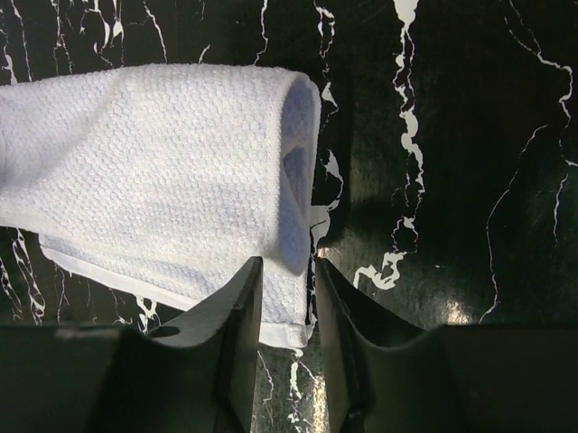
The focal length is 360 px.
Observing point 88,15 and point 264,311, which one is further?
point 88,15

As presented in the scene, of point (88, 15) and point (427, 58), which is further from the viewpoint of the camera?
point (88, 15)

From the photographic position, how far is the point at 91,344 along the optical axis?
33mm

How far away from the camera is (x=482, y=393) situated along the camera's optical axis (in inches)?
1.19

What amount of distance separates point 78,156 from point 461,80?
0.19m

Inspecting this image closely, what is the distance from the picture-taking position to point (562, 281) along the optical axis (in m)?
0.14

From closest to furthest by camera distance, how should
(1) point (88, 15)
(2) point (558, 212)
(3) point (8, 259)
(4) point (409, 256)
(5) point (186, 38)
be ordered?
(2) point (558, 212) → (4) point (409, 256) → (5) point (186, 38) → (1) point (88, 15) → (3) point (8, 259)

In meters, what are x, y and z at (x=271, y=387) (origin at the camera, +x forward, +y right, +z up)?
(0.229, -0.014, -0.109)

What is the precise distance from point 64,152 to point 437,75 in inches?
7.83

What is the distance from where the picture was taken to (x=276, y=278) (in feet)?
0.64

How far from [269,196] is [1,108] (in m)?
0.21

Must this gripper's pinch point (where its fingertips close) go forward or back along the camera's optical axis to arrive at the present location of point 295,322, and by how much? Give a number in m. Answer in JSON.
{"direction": "forward", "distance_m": 0.046}

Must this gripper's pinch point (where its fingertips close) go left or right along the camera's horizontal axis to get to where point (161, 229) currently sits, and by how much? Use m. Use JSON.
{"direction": "left", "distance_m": 0.064}

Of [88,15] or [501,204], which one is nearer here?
[501,204]

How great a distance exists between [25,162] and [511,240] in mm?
276

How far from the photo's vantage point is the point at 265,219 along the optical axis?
0.15 metres

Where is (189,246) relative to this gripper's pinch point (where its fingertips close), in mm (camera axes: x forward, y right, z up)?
(23, -49, 6)

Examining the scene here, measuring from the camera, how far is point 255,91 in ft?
0.46

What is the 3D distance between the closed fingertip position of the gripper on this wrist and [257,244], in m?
0.02

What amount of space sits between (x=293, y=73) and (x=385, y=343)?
0.11 metres

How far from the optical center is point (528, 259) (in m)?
0.15

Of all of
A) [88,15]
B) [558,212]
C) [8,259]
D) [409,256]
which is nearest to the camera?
[558,212]

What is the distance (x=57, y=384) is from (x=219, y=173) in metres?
0.13

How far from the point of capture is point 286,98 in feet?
0.46

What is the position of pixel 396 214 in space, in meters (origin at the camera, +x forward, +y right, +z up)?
(0.167, 0.049, 0.003)

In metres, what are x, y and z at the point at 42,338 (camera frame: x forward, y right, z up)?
(0.034, -0.024, -0.011)

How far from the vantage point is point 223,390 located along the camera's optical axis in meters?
0.07
